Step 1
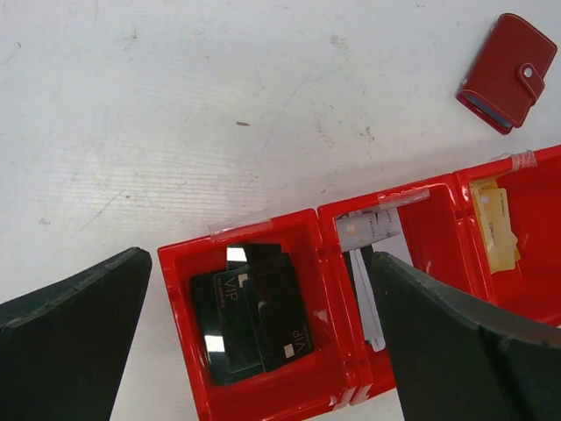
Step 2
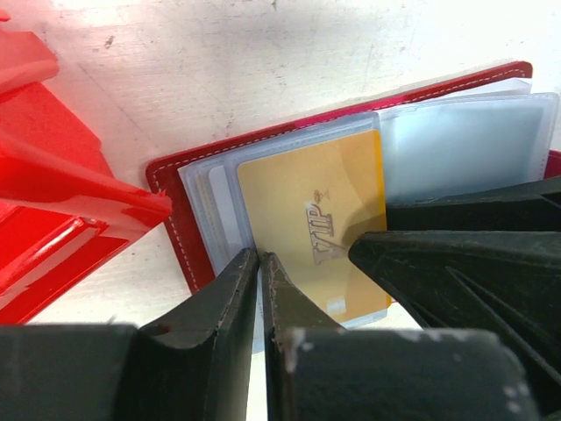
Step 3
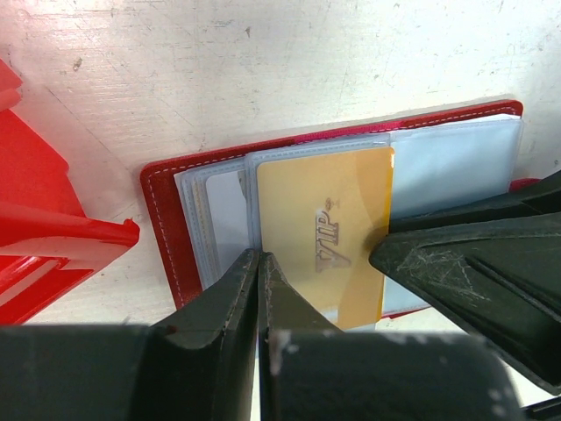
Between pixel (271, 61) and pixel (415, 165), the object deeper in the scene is pixel (415, 165).
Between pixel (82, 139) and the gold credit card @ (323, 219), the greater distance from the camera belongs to the gold credit card @ (323, 219).
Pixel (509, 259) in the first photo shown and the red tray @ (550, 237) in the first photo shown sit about 0.044 m from each other.
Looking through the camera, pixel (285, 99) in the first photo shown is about 0.369 m away.
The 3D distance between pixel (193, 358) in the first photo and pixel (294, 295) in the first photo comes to 0.112 m.
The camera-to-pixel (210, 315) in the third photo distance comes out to 0.082 m.
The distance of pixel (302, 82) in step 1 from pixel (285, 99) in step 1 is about 0.026 m.
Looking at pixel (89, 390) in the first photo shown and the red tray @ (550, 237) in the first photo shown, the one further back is the red tray @ (550, 237) in the first photo shown.
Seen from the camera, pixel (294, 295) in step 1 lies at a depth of 0.346 m.
